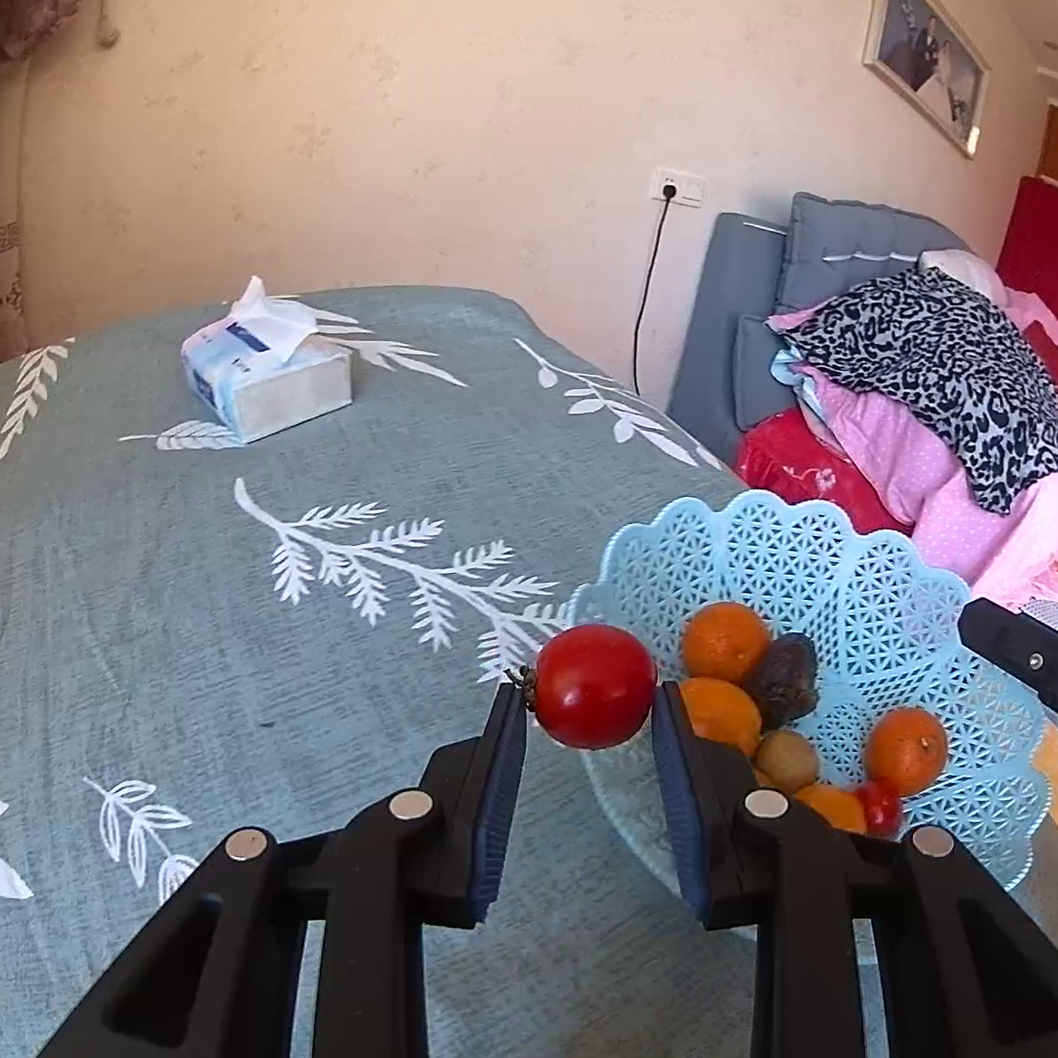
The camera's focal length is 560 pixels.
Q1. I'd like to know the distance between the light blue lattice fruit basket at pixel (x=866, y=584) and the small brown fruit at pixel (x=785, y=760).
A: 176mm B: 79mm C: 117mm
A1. C

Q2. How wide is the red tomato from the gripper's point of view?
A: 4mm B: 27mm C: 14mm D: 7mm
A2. B

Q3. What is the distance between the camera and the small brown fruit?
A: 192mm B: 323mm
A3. A

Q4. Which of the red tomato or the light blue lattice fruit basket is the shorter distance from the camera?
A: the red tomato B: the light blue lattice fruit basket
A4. A

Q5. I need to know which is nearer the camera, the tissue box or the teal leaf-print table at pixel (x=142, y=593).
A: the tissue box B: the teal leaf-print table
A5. B

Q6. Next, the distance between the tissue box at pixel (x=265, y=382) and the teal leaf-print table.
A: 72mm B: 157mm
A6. B

